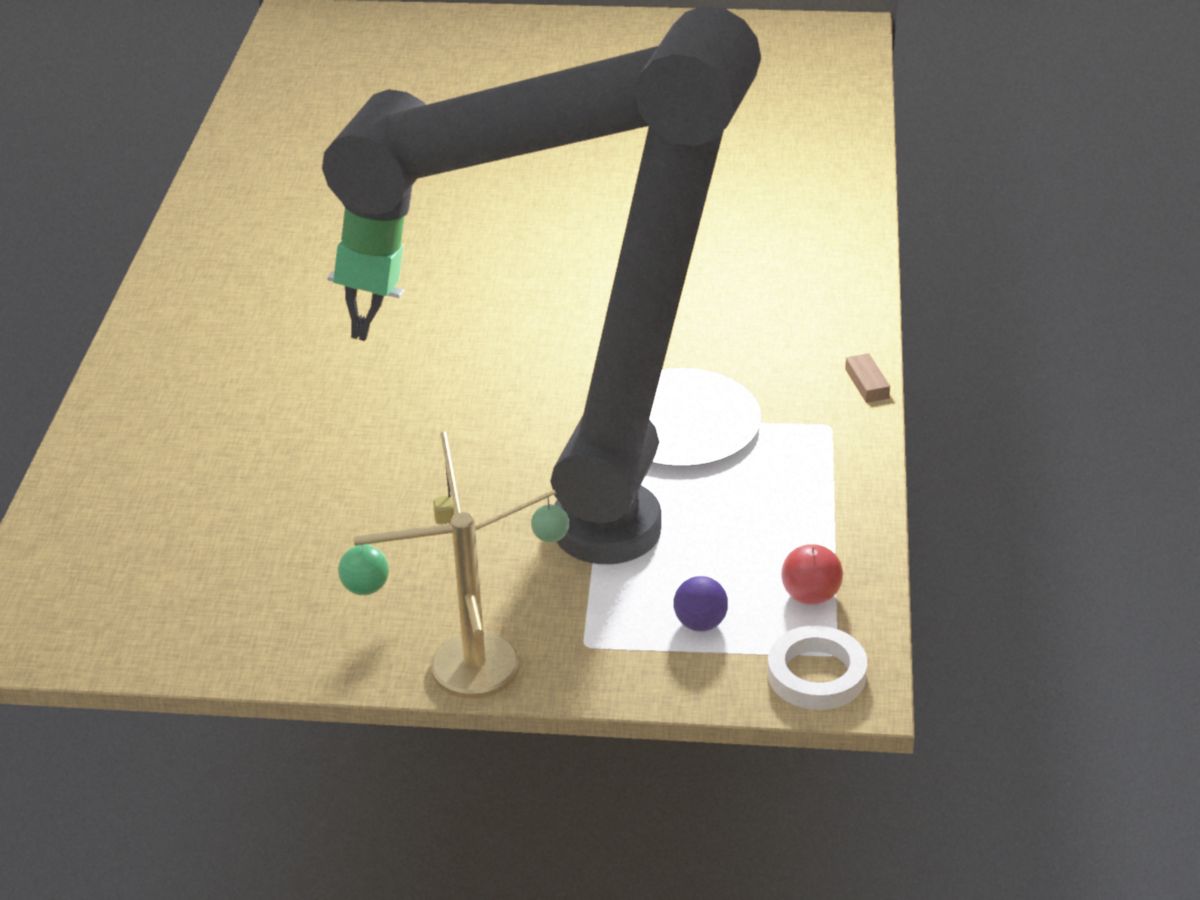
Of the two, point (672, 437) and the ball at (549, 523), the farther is point (672, 437).
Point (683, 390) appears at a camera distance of 2.81 meters.
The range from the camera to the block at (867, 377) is 2.80 meters.
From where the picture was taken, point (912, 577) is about 3.73 meters away.
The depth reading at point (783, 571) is 2.45 meters.
